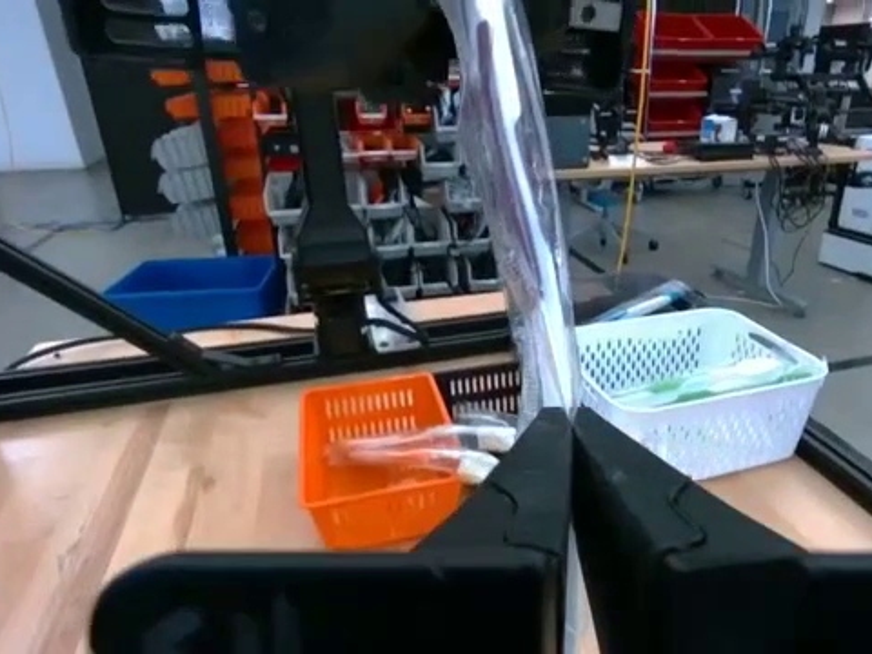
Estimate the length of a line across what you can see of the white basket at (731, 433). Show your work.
Actual span ≈ 19.6 cm
Edge pixels: (592, 325), (796, 441)
Apparent span = sqrt((796 - 592)^2 + (441 - 325)^2) = 235 px
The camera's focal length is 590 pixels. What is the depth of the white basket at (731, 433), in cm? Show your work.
Distance = focal length * actual span / apparent span = 590 * 19.6 / 235 = 49.2 cm
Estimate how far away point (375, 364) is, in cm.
63.9
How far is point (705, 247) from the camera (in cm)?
377.0
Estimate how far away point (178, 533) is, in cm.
42.2
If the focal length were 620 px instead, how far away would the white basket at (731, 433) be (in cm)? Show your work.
Distance = focal length * actual span / apparent span = 620 * 19.6 / 235 = 51.7 cm
